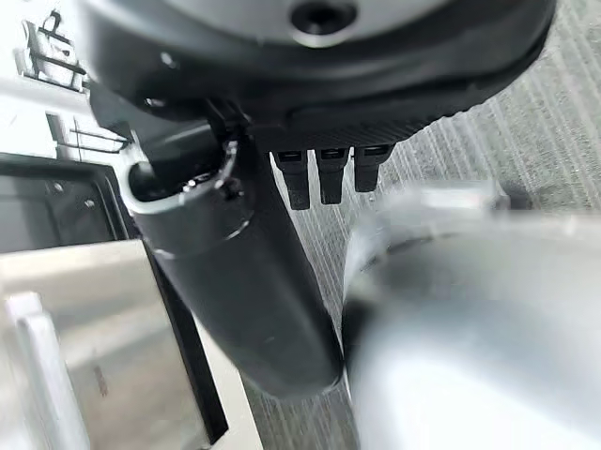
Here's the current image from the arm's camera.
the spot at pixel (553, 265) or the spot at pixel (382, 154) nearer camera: spot at pixel (382, 154)
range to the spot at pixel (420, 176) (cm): 57.5
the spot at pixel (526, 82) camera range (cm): 49.6
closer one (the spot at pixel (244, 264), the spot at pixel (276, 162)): spot at pixel (244, 264)
